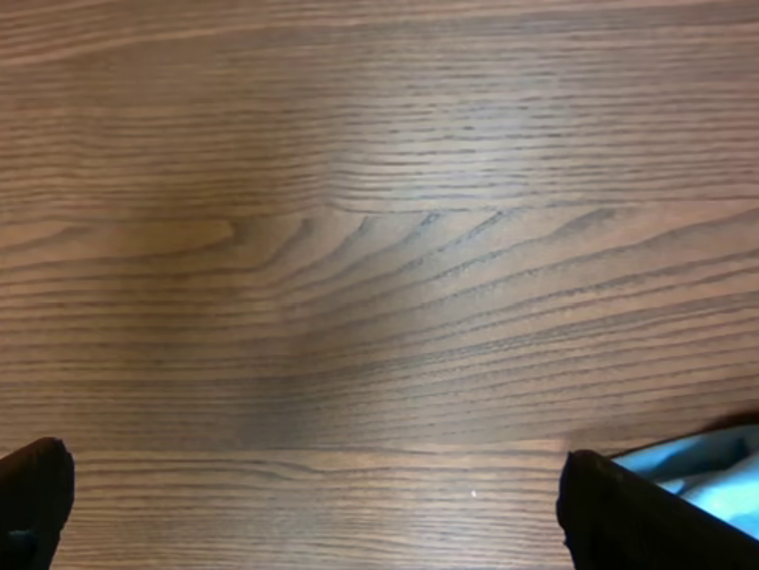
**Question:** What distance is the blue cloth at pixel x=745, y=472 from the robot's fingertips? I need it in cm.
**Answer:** 25.6 cm

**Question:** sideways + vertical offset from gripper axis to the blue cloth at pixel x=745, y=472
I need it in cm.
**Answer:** right 20.3 cm; down 11.3 cm

